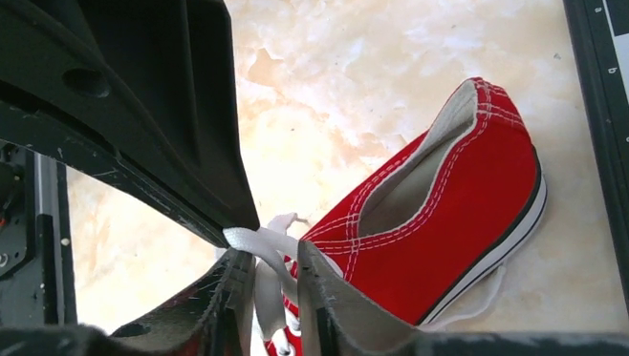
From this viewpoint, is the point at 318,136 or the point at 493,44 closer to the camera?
the point at 493,44

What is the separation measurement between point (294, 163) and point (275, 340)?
0.129m

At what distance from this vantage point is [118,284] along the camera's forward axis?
0.329 meters

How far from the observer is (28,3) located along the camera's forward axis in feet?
0.217

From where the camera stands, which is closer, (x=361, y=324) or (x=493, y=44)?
(x=361, y=324)

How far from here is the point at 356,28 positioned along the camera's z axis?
1.013 ft

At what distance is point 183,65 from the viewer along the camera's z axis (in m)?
0.116

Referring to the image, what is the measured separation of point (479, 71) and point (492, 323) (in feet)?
0.472

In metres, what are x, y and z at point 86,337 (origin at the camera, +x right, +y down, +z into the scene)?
(-0.020, 0.014, 0.034)

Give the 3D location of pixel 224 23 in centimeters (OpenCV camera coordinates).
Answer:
(-2.9, -5.0, 13.2)

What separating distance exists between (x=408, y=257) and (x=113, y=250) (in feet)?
0.896

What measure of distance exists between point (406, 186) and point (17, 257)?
40.1cm

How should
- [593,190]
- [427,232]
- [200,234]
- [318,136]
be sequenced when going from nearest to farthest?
1. [200,234]
2. [427,232]
3. [593,190]
4. [318,136]

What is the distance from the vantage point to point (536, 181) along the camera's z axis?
19.1 centimetres

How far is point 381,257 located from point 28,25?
15.1cm

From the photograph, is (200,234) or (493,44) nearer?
(200,234)

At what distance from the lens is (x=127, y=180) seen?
111mm

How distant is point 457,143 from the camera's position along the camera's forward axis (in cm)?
17.7

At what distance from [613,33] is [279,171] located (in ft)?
0.652

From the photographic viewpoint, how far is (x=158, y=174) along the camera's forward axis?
0.111m

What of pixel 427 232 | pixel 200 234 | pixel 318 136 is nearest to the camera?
pixel 200 234

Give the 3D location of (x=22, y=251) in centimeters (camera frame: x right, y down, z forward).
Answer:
(-29.1, 7.3, 38.6)

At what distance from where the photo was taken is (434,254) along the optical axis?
181mm
